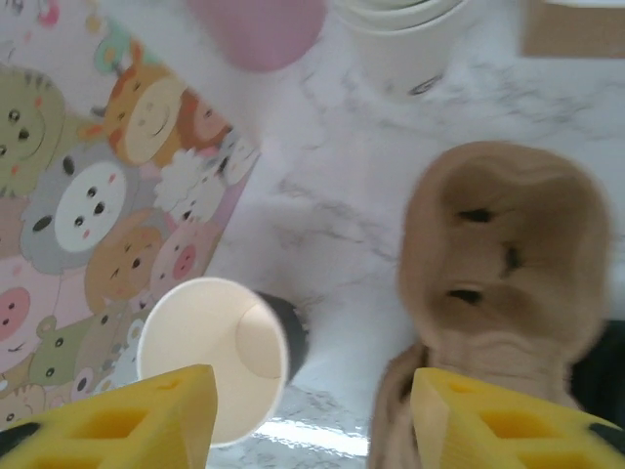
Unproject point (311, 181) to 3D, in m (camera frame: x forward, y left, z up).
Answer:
(0.321, 0.001, 0.047)

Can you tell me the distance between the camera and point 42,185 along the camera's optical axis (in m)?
0.172

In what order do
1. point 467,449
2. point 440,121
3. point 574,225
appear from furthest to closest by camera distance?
point 440,121 > point 574,225 > point 467,449

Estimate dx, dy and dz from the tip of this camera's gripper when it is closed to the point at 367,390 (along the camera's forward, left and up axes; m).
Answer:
(0.195, -0.041, -0.079)

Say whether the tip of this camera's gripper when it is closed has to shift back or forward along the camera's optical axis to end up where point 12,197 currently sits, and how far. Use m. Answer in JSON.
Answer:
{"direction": "forward", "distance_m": 0.068}

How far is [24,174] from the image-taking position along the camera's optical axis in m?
0.163

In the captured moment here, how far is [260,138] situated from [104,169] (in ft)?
0.522

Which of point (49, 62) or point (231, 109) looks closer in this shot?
point (49, 62)

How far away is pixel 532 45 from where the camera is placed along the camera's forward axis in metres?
0.280

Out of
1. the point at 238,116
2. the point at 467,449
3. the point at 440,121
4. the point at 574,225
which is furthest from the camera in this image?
the point at 238,116

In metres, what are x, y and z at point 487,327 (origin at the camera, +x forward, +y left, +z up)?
(0.192, -0.088, -0.045)

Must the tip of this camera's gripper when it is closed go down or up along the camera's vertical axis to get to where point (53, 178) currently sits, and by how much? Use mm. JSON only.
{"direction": "up", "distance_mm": 63}

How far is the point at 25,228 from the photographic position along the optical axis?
0.566 ft

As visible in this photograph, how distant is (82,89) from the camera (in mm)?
172

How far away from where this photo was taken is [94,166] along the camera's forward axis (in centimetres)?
19.3

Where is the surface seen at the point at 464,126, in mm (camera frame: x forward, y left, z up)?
(297, -117, 86)

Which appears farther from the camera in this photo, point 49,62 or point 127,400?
point 49,62

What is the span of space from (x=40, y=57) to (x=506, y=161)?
20.5 centimetres

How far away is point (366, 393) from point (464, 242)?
0.450 feet

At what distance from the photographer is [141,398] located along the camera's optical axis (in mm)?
73

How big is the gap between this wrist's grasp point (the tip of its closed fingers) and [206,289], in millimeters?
151

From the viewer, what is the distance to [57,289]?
20.3 centimetres

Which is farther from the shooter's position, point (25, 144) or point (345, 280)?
point (345, 280)

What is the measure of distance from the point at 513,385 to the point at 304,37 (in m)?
0.296

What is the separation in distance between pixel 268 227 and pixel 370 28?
0.170 metres

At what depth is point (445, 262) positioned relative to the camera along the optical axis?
0.750 ft

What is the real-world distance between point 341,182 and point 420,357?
0.508ft
